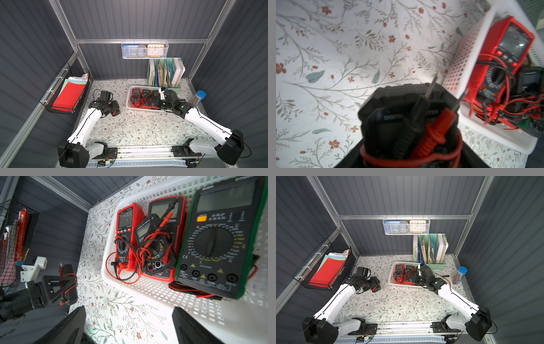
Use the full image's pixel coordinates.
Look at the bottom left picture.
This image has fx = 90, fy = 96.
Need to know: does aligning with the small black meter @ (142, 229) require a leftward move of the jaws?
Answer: no
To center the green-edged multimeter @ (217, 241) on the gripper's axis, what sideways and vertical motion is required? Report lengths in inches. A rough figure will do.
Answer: right by 5 in and up by 2 in
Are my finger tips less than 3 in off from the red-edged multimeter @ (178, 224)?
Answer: no
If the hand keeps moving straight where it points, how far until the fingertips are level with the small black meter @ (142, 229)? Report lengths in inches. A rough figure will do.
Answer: 6 in
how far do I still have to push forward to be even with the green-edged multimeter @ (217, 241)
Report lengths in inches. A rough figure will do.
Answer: 3 in
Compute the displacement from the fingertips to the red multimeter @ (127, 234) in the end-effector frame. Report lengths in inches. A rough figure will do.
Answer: left by 0 in, up by 1 in and forward by 8 in
